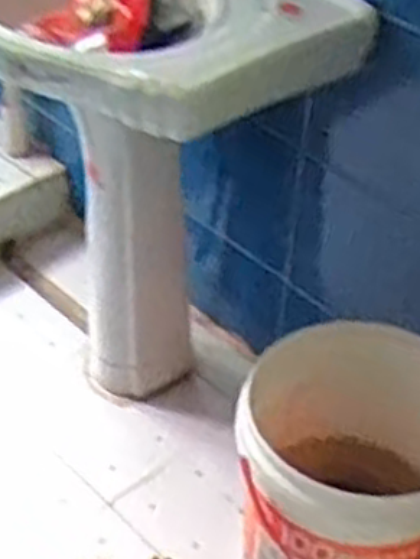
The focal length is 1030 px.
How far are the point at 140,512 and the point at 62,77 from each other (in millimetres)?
728

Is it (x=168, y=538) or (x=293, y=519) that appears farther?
(x=168, y=538)

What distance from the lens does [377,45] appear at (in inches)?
54.80

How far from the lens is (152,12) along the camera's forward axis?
141.9 cm

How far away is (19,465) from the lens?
168.3 centimetres

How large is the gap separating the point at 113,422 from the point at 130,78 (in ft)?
2.356

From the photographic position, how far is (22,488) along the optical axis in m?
1.657

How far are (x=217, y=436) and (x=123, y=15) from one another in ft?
2.418

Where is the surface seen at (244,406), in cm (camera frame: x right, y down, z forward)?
(4.2, 15.7, 126.0)

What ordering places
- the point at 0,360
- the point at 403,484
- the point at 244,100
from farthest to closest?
the point at 0,360, the point at 403,484, the point at 244,100

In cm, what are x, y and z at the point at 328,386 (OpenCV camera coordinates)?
(17.0, 15.4, 147.7)

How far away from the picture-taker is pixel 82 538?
1603mm

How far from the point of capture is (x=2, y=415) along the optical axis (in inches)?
69.00

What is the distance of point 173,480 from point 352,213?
52.4 cm

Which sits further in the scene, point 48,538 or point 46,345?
point 46,345

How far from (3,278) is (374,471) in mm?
922

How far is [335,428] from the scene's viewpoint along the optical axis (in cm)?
151.7

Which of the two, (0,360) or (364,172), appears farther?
(0,360)

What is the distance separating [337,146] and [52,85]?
1.475 feet

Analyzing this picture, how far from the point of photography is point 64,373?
1.856m

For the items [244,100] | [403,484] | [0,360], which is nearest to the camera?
[244,100]

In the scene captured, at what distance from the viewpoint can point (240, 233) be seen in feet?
5.914

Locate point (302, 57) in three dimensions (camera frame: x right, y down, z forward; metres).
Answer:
(0.110, -0.264, 1.271)
